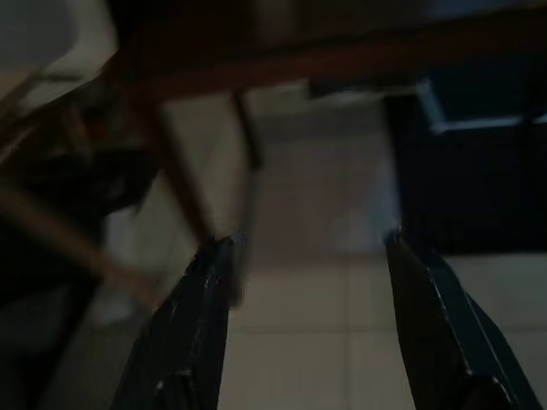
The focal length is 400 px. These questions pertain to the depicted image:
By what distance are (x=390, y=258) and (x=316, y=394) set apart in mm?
811

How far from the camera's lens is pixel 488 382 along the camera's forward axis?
66 millimetres

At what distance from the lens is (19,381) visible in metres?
0.875

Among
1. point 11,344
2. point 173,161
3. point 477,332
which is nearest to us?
point 477,332

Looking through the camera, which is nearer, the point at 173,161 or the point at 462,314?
the point at 462,314

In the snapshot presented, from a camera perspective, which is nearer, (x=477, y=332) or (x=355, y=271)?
(x=477, y=332)

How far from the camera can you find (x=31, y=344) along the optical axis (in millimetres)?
964

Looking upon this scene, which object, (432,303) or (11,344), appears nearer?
(432,303)

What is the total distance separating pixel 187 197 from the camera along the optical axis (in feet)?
2.569

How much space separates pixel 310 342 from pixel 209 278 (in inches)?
34.85

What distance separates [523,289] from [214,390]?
100.9 cm

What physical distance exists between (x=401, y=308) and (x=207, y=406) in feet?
0.168

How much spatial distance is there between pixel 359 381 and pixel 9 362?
0.743 metres

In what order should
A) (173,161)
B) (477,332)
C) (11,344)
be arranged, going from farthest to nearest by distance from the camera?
(11,344), (173,161), (477,332)

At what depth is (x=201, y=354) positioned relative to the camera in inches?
2.87

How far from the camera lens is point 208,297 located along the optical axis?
0.080m

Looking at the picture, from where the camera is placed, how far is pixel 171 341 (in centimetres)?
7.2

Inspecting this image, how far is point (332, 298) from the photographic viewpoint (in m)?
0.979

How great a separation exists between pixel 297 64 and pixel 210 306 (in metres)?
0.514

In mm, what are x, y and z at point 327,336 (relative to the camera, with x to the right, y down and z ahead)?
(122, 299, 914)

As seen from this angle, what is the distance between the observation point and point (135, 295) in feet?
2.898

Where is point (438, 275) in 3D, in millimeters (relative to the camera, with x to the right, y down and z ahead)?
(34, 14, 82)

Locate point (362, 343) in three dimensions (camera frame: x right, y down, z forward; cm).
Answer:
(19.6, 30.6, 88.6)
